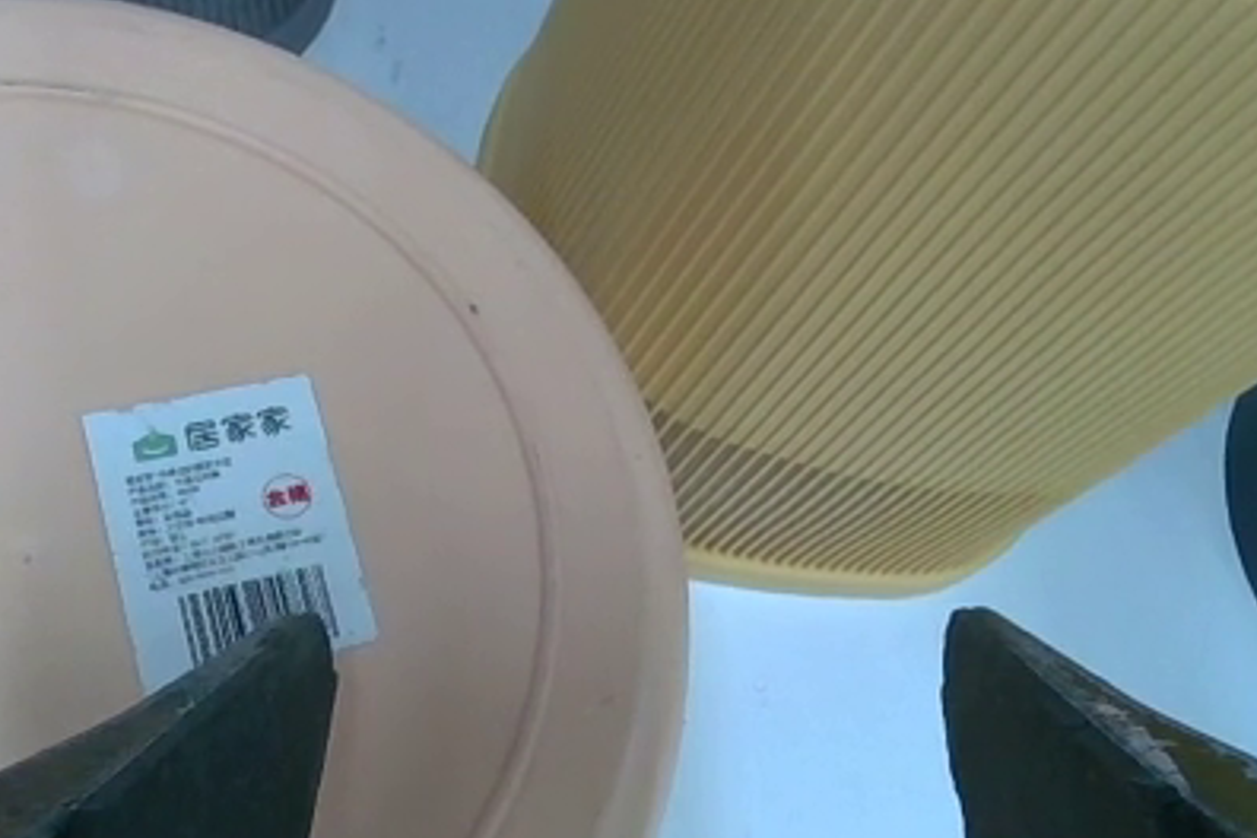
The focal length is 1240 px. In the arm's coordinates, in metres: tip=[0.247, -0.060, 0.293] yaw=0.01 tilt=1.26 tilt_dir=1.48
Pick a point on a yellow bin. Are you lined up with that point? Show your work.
Yellow bin: pixel (1001, 80)
Where the gripper would land if lowered straight down: (559, 695)
Gap right in the image ≈ 0.079 m
Gap up in the image ≈ 0.116 m
Image right, in the arm's axes = (cos(yaw), sin(yaw)) = (cos(0.01), sin(0.01)) = (1.000, 0.010)
Image up, in the arm's axes = (-sin(yaw), cos(yaw)) = (-0.010, 1.000)
Move = gap right × image right + gap up × image up = 0.079 × (1.000, 0.010) + 0.116 × (-0.010, 1.000) = (0.078, 0.117) m
New position = tip + move = (0.247, -0.060) + (0.078, 0.117) = (0.325, 0.057) m
Distance to move = √(0.078² + 0.117²) = 0.141 m
Lined up (within 0.02 m)? 0.141 ≥ 0.02, so no
